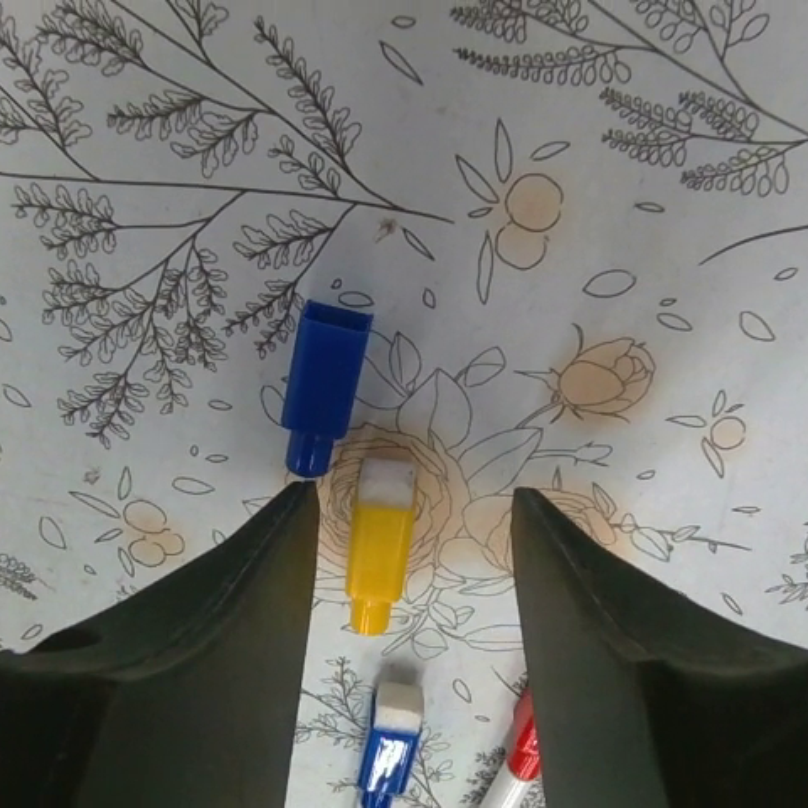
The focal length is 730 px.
**Question:** What's the grasp width for the yellow-capped pen?
**Answer:** 12 mm

**Question:** How long is the blue cap at <329, 352>, as best you can tell?
**Answer:** 34 mm

**Question:** I'm curious how wide the blue cap at <329, 352> is.
**Answer:** 13 mm

**Question:** Let me check the distance from the yellow-capped pen at <382, 514> to the yellow cap at <369, 610>.
**Answer:** 24 mm

